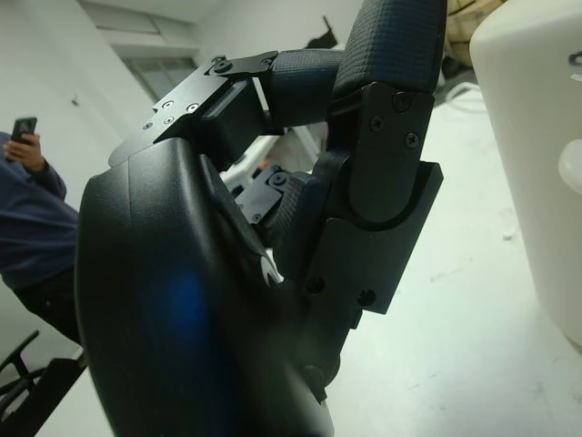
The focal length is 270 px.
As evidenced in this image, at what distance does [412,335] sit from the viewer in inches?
8.01

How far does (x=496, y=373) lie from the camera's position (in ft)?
0.516

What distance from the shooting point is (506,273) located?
7.95 inches

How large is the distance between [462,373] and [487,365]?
16mm

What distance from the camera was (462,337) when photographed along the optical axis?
0.184 metres

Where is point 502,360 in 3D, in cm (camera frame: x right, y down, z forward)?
(13.2, 9.0, 16.0)

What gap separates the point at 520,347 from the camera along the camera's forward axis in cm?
16.1

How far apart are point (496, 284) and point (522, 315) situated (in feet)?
0.096

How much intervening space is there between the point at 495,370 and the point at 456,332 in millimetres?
31

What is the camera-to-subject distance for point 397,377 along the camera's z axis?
0.186 metres

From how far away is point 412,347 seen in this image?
19.7 cm

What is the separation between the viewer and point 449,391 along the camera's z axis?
164 mm

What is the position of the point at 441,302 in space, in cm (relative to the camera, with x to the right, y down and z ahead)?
(12.4, 7.1, 21.2)
